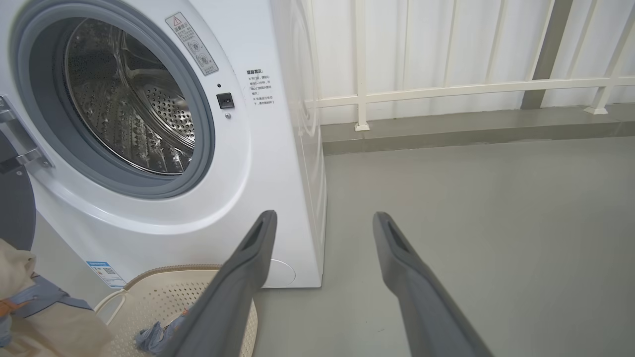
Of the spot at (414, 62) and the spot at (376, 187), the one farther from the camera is the spot at (414, 62).
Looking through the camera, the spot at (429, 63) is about 40.7 in away.
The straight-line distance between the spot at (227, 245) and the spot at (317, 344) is 10.4 in.
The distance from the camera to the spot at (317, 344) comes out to 18.7 in.
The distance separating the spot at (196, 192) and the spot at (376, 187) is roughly 24.3 in.
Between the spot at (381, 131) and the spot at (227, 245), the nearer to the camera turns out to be the spot at (227, 245).
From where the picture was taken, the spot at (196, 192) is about 17.8 in away.
